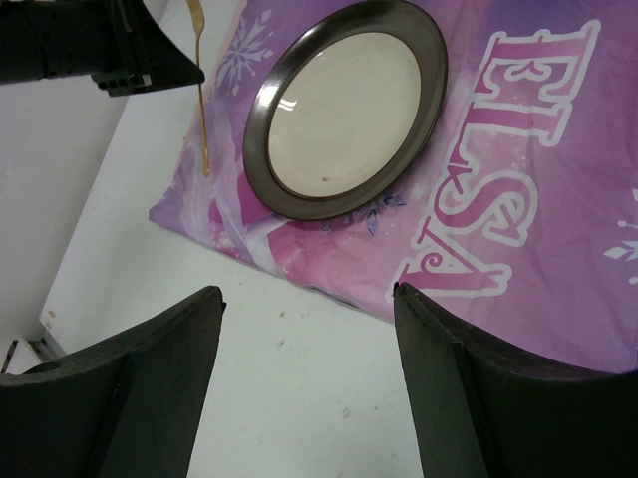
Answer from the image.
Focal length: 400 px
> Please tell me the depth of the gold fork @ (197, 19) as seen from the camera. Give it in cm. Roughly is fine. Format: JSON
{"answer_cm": 42}
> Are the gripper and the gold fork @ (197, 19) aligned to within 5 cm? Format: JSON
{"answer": false}
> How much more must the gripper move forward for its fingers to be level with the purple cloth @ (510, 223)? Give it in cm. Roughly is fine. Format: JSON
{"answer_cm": 10}
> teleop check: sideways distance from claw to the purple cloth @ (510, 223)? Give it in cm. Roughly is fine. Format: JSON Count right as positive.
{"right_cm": 14}
